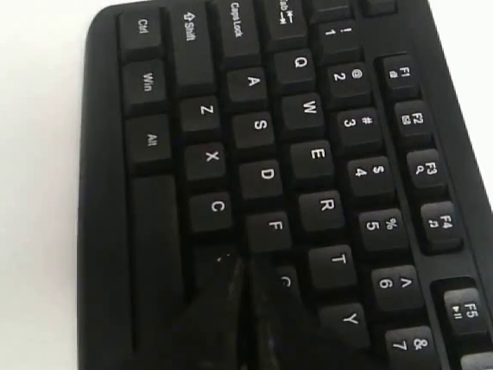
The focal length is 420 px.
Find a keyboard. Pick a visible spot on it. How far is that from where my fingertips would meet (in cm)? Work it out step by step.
Where the fingertips would meet: at (245, 309), depth ≈ 12.0 cm
Keyboard: at (289, 131), depth ≈ 15.6 cm
Forward = object depth - fingertip depth = 15.6 - 12.0 = 3.6 cm
Right of the fingertips ≈ 1.7 cm
Down from the fingertips ≈ -5.5 cm
Straight-line distance = √(forward² + right² + down²) = √(3.6² + 1.7² + (-5.5)²) = 6.8 cm
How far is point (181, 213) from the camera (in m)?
0.15
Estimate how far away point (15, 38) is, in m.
0.19
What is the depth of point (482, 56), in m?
0.18
